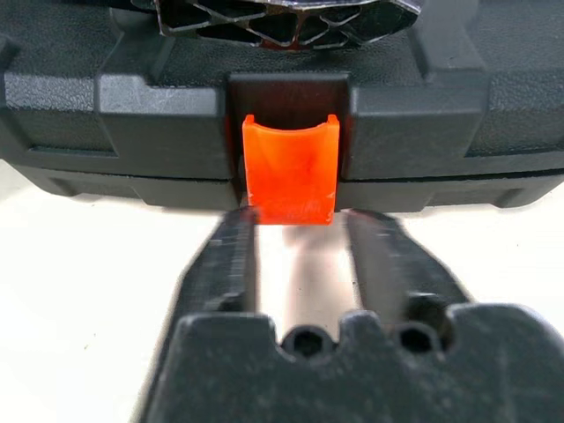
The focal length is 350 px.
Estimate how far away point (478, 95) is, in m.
0.092
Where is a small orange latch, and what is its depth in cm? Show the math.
Pixel: (290, 170)
Edges: (244, 169), (337, 169)
Apparent span = 337 − 244 = 93 px
Real span ≈ 2.8 cm
Distance = focal length × real span / apparent span = 350 × 2.8 / 93 = 10.5 cm
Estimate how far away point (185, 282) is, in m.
0.069
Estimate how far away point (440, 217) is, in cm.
13.9
